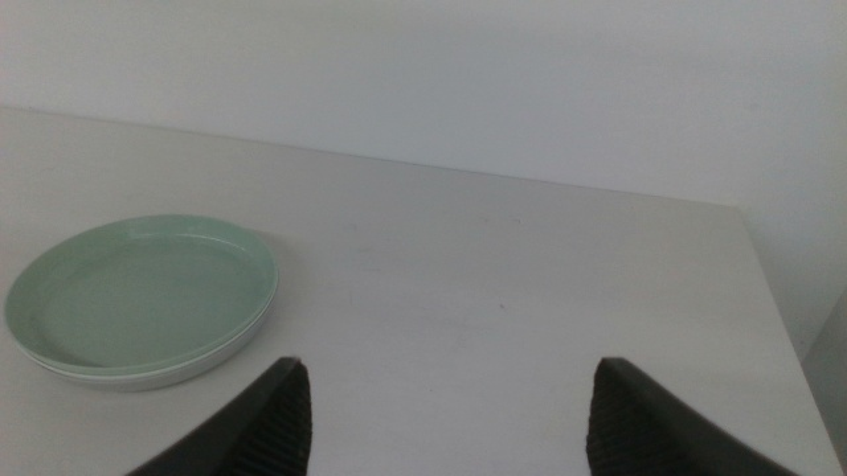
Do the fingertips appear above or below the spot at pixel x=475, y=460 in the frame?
above

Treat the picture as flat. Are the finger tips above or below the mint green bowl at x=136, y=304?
below

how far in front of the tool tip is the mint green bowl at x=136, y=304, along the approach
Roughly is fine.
315 mm

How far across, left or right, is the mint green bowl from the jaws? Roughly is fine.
left: 227 mm

